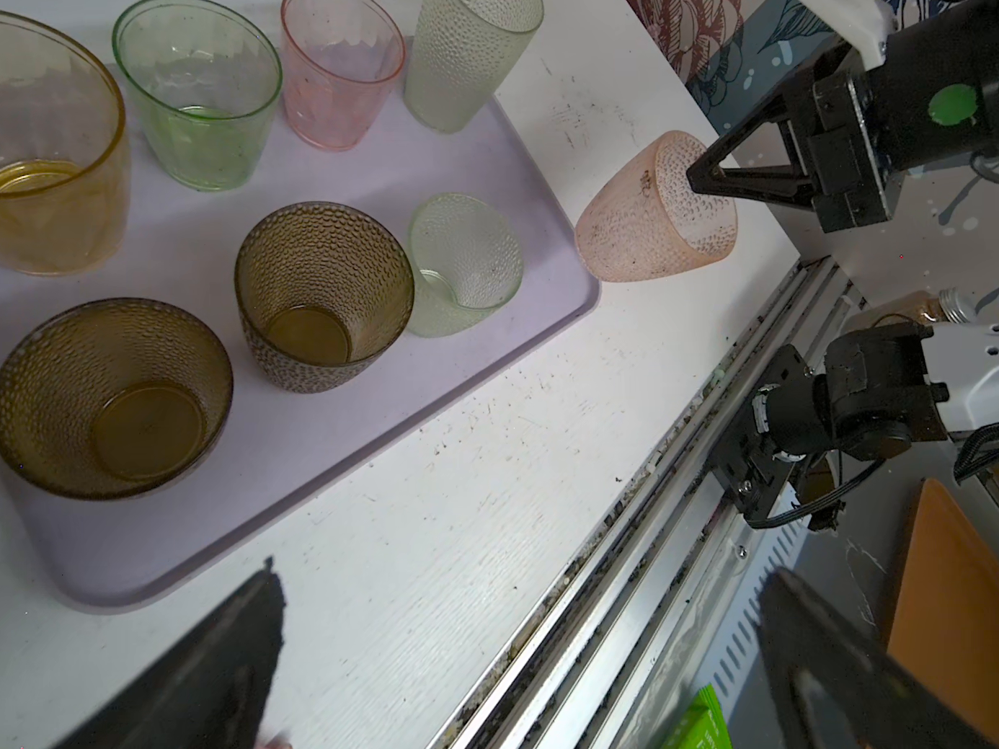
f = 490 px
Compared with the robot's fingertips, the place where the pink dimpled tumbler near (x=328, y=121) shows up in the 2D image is higher.
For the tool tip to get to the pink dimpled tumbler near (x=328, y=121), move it 122 mm to the left, 50 mm up and 278 mm forward.
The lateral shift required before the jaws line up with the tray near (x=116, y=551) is 187 mm to the left.
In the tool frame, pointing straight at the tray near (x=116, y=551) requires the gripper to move down.
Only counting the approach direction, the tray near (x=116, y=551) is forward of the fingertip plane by 98 mm.
